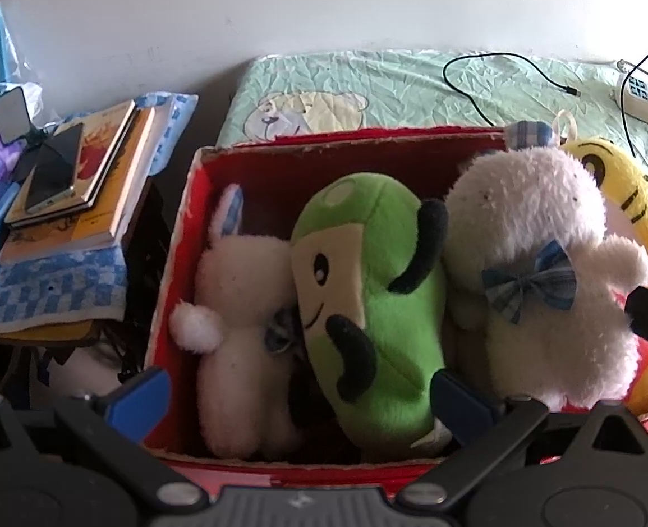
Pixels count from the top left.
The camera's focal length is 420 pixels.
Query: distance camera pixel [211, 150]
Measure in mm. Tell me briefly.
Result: Relative to the camera, pixel [211, 150] sits at a depth of 247mm.
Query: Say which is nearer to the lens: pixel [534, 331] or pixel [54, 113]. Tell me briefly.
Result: Between pixel [534, 331] and pixel [54, 113], the one more in the foreground is pixel [534, 331].
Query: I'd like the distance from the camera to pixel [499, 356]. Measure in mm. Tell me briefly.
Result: From the lens, pixel [499, 356] is about 161mm away.
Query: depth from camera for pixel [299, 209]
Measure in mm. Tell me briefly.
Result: Pixel [299, 209] sits 284mm from the camera.
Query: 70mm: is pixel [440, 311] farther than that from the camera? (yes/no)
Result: yes
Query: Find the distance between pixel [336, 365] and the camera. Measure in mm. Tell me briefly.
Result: From the viewpoint of this photo, pixel [336, 365] is 163mm away.
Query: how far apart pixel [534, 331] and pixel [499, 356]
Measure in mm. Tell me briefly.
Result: The straight-line distance between pixel [534, 331] and pixel [499, 356] is 20mm.
